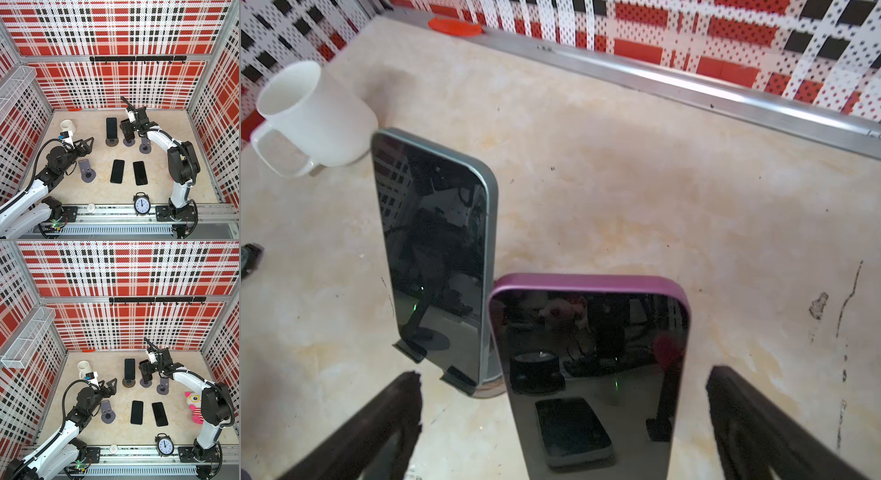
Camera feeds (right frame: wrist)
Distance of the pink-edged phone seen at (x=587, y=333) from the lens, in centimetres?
about 10.8 cm
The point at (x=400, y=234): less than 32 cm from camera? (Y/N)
Y
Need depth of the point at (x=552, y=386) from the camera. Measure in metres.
about 0.125 m
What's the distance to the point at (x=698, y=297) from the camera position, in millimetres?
about 258 mm
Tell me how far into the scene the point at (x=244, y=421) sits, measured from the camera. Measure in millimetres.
about 297 mm
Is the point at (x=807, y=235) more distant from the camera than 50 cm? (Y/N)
N
